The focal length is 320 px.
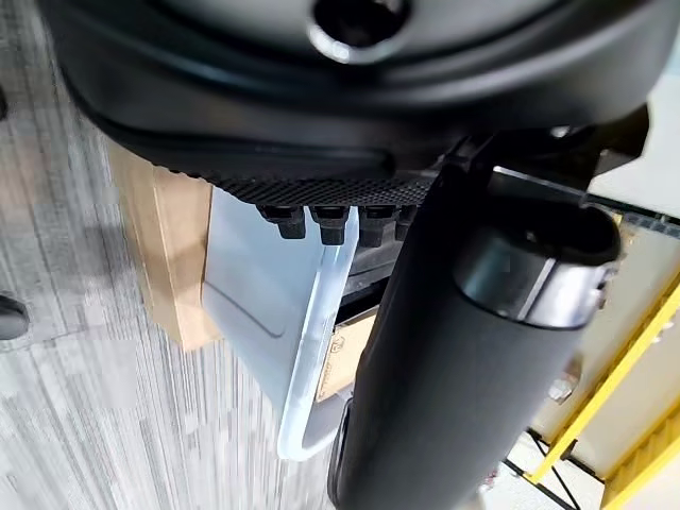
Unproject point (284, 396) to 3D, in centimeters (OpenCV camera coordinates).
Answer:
(-8.0, 14.3, 36.0)

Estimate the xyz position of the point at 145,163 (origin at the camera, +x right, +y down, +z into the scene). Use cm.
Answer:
(-26.3, -13.2, 40.2)

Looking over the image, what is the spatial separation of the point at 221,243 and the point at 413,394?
440mm

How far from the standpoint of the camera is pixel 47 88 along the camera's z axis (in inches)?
16.37

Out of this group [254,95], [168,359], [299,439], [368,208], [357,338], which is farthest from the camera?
[168,359]

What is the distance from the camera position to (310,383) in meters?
0.329

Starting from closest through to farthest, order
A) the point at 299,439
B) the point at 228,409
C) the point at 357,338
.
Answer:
the point at 299,439 → the point at 357,338 → the point at 228,409

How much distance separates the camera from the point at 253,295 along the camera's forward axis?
1.305 feet

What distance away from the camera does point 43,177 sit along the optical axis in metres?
0.451

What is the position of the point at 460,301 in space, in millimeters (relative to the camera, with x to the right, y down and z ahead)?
(17, 5, 52)

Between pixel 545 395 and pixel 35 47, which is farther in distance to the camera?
pixel 35 47

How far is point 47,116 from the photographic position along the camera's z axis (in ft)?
1.403

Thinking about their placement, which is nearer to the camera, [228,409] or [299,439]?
[299,439]

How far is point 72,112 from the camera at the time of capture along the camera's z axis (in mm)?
444

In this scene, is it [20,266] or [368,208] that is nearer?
[368,208]

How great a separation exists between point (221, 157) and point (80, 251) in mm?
624

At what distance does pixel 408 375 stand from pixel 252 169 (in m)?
0.050

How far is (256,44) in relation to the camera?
4.1 centimetres

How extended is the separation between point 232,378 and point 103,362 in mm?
334

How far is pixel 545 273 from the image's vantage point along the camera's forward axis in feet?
0.153

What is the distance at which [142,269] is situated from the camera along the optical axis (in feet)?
1.797

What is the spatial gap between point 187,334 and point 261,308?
0.234m

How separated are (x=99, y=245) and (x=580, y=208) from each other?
0.669 m
